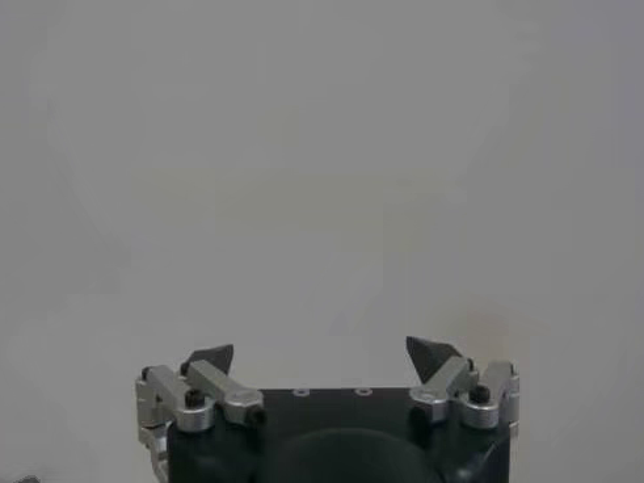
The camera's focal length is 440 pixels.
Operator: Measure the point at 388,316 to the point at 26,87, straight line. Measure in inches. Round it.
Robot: 21 inches
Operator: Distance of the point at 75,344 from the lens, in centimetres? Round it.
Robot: 53 centimetres
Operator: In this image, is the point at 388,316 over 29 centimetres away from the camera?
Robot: Yep
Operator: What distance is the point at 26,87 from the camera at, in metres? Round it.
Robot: 0.53 metres
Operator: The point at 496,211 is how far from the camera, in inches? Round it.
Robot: 18 inches
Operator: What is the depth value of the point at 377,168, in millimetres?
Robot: 473 millimetres
